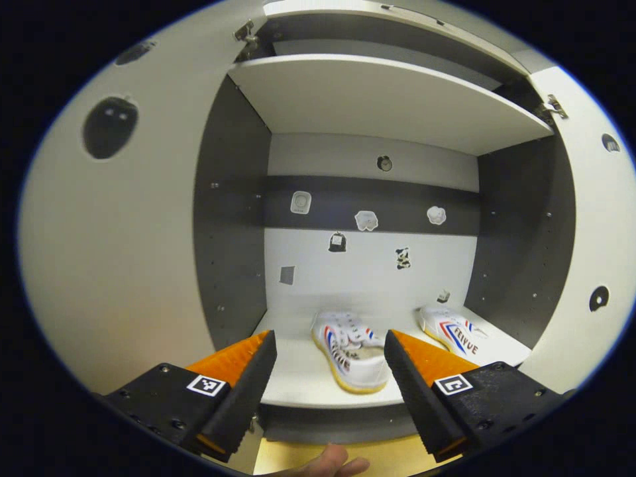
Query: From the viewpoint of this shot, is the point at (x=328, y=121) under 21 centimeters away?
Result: nope
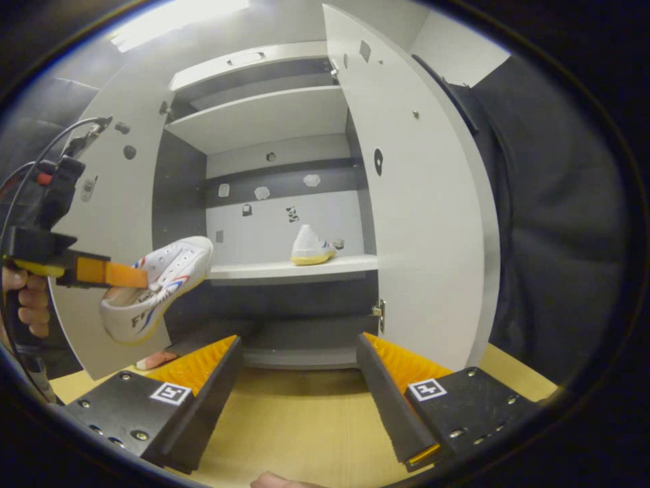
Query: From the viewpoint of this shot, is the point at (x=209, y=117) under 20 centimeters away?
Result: nope
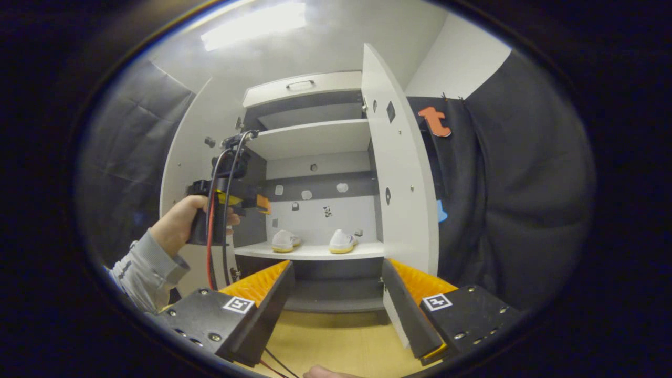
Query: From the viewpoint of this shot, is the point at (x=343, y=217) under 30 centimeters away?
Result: nope
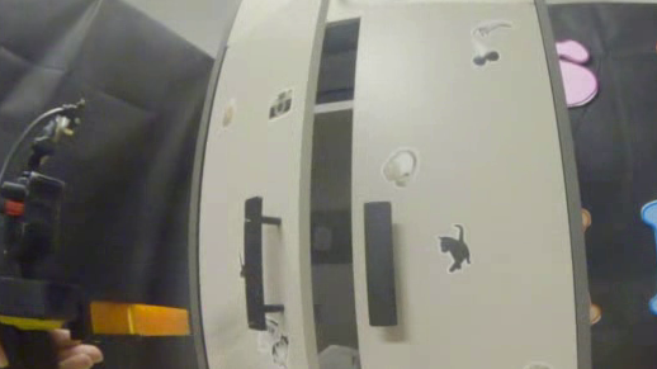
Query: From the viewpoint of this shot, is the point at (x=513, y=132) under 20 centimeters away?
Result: nope
